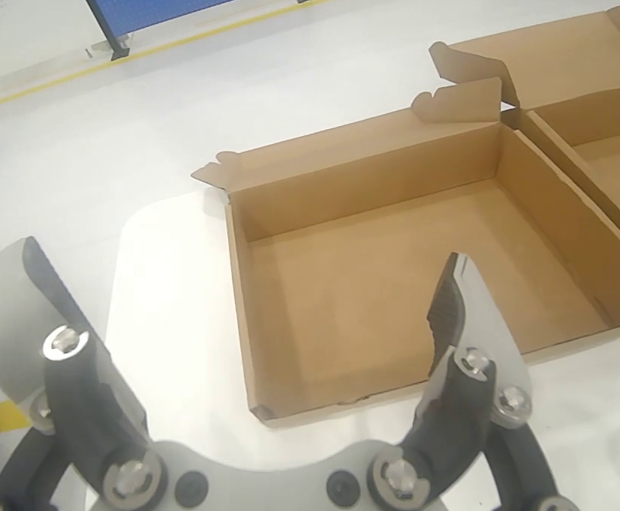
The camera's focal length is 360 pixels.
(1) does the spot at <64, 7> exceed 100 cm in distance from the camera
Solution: Yes
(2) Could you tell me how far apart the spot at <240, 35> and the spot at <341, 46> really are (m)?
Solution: 0.798 m
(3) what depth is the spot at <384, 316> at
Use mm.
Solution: 352 mm
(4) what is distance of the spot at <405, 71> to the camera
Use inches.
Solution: 74.1 in
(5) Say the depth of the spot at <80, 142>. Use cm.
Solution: 192.8 cm
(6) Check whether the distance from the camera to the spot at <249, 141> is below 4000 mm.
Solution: Yes
